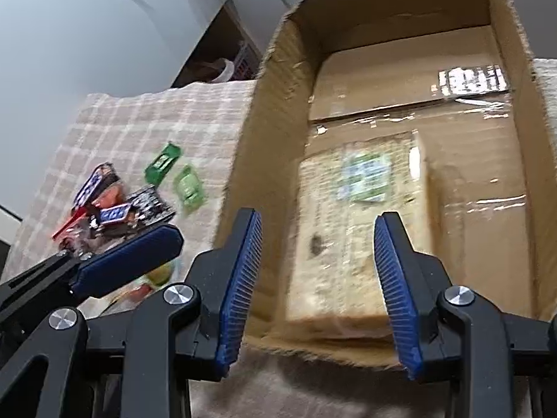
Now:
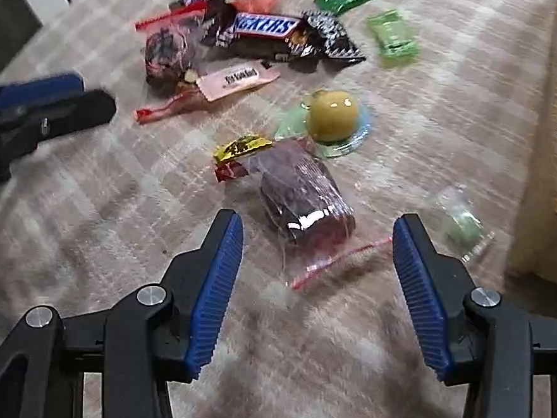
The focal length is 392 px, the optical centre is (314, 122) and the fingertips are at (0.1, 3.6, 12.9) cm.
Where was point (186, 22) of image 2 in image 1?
[78, 225]
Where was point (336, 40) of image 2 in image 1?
[151, 210]
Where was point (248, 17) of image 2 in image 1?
[105, 211]
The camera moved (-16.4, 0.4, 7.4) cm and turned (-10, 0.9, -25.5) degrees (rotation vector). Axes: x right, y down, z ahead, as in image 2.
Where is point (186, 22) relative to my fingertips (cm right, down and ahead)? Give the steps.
Same point in image 1: (78, 225)
Lens distortion: too large to triangulate
Depth by eye ≈ 25.4 cm
Right of the camera ≈ -8.8 cm
Down from the camera ≈ -6.9 cm
From the fingertips = (right, down, depth) − fingertips = (-8.8, -6.9, 25.4) − (0.1, 3.6, 12.9) = (-8.9, -10.5, 12.5) cm
Between the fingers? no
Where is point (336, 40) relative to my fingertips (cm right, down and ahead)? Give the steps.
Same point in image 1: (151, 210)
Lens distortion: too large to triangulate
Depth by eye ≈ 23.3 cm
Right of the camera = (x − centre x) × depth / focal length = (336 − 314) × 23.3 / 392 = 1.3 cm
Down from the camera = (y − centre y) × depth / focal length = (40 − 122) × 23.3 / 392 = -4.9 cm
From the fingertips = (right, down, depth) − fingertips = (1.3, -4.9, 23.3) − (0.1, 3.6, 12.9) = (1.2, -8.5, 10.4) cm
Between the fingers? no
